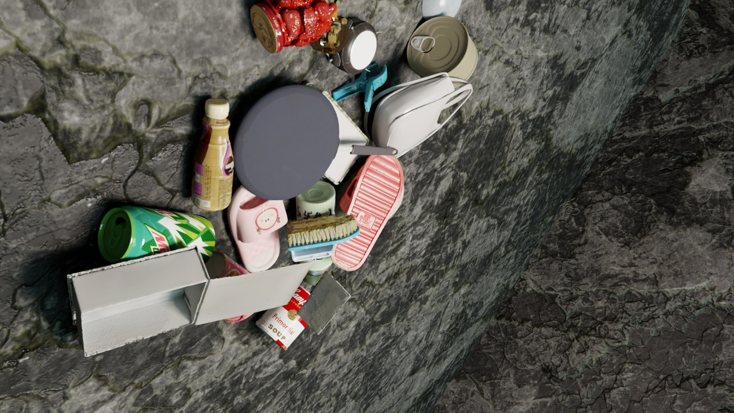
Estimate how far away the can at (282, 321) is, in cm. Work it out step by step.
Edges: (309, 292), (270, 336)
Real size ≈ 12.6 cm
Size in pixels = √((309 − 270)² + (336 − 292)²) = 59 px
Focal length ≈ 530 px
Distance from the camera = focal length × real size / size in pixels = 530 × 12.6 / 59 = 113.2 cm
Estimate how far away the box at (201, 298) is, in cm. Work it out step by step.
Edges: (73, 317), (344, 289)
Real size ≈ 40.6 cm
Size in pixels = √((344 − 73)² + (317 − 289)²) = 272 px
Distance from the camera = focal length × real size / size in pixels = 530 × 40.6 / 272 = 79.1 cm
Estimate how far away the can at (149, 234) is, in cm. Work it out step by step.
Edges: (97, 235), (215, 233)
Real size ≈ 17.0 cm
Size in pixels = √((215 − 97)² + (235 − 233)²) = 118 px
Distance from the camera = focal length × real size / size in pixels = 530 × 17.0 / 118 = 76.4 cm
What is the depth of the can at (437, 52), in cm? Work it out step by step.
Edges: (406, 50), (477, 50)
Real size ≈ 14.4 cm
Size in pixels = 477 − 406 = 71 px
Distance from the camera = focal length × real size / size in pixels = 530 × 14.4 / 71 = 107.5 cm
